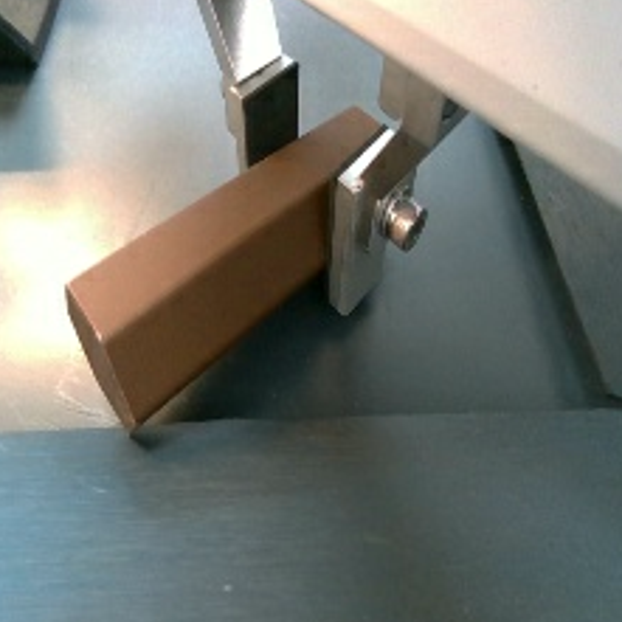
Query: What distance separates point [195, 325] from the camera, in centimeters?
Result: 11.3
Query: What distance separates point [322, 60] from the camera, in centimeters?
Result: 20.9
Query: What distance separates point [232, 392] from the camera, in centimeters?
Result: 13.3
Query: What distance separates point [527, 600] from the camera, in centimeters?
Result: 6.4
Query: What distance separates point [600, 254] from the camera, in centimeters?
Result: 14.0
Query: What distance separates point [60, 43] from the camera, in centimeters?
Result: 20.9
